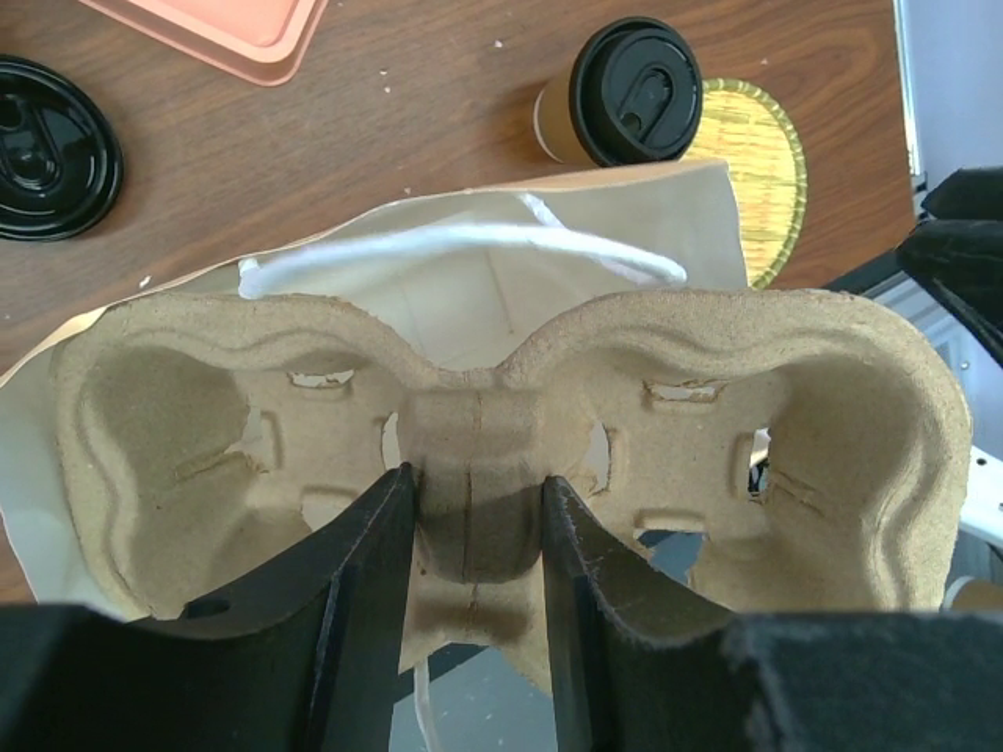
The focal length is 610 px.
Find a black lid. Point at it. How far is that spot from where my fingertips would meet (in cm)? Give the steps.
Where the fingertips would meet: at (477, 482), depth ~ 14.8 cm
Black lid: at (60, 155), depth ~ 32.6 cm
Forward = object depth - fingertip depth = 32.6 - 14.8 = 17.8 cm
Right of the fingertips ~ -23.5 cm
Down from the fingertips ~ -14.6 cm
Straight-line distance = sqrt(forward**2 + right**2 + down**2) = sqrt(17.8**2 + (-23.5)**2 + (-14.6)**2) = 32.9 cm
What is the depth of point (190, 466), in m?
0.159
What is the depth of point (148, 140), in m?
0.353
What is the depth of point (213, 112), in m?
0.362
